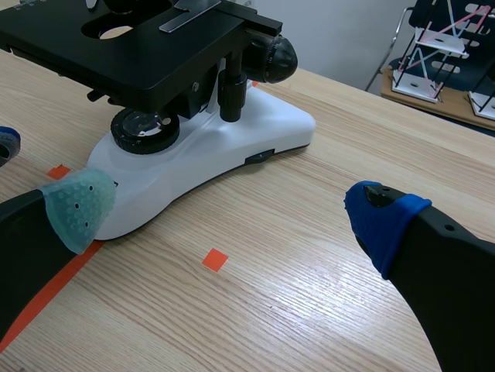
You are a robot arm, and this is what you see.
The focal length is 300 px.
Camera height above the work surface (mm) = 288
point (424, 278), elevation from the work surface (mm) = 213
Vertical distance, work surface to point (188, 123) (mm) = 73
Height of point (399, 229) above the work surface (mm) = 214
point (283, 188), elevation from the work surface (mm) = 0
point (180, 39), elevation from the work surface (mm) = 184
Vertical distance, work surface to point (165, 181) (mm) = 53
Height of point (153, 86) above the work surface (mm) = 183
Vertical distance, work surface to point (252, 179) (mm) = 0
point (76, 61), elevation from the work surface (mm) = 184
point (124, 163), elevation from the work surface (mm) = 67
